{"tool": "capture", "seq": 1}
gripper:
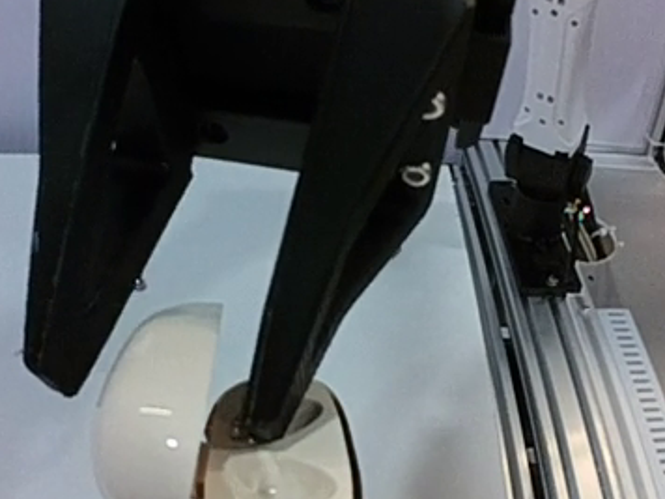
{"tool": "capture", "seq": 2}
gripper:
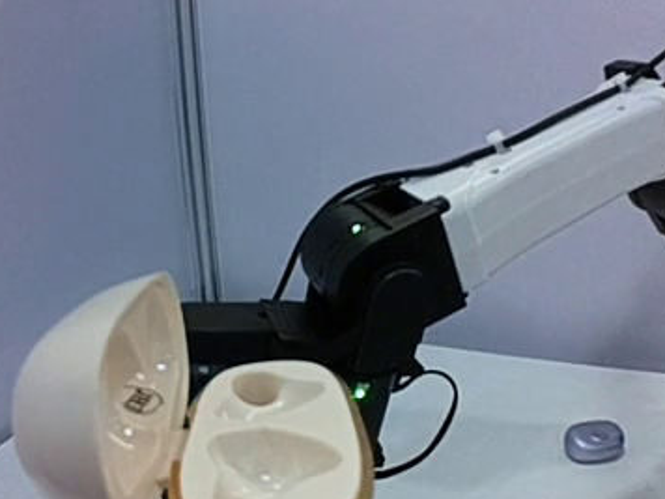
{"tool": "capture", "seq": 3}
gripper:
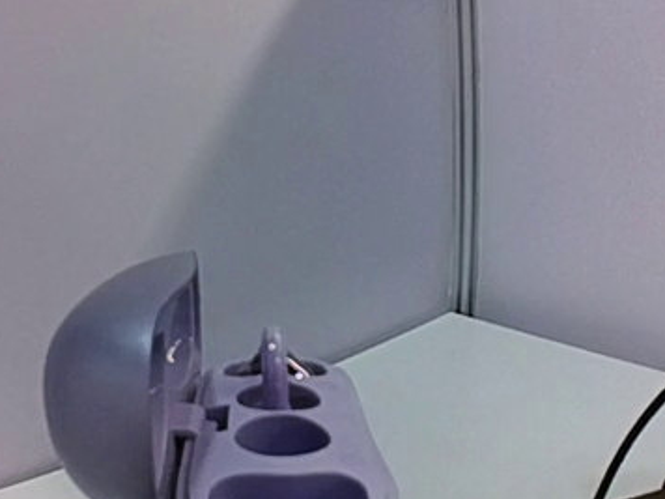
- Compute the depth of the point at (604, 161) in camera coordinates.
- Around 837mm.
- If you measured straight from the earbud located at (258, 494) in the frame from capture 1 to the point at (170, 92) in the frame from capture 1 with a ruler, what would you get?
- 89mm
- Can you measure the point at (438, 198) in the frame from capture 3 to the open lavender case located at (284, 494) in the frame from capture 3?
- roughly 918mm
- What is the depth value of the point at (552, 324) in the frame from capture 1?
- Approximately 601mm.
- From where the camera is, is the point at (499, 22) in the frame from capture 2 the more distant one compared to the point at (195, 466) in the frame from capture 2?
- yep
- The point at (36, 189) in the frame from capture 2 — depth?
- I'd say 661mm.
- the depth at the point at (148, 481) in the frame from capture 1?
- It's 74mm away.
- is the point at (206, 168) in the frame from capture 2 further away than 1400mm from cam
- nope
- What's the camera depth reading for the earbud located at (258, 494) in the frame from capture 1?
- It's roughly 76mm from the lens.
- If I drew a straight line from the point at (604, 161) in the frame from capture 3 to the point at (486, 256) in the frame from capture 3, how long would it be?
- Close to 264mm.
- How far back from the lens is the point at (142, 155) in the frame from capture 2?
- About 844mm from the camera.
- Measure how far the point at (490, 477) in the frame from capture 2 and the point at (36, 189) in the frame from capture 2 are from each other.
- Somewhere around 570mm.
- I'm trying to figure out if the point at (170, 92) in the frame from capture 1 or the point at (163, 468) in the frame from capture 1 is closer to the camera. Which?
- The point at (163, 468) in the frame from capture 1 is nearer.
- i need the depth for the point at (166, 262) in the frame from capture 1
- Roughly 656mm from the viewpoint.
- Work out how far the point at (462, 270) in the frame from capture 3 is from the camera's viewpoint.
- It's 1042mm away.
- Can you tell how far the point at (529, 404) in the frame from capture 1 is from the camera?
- Maybe 531mm.
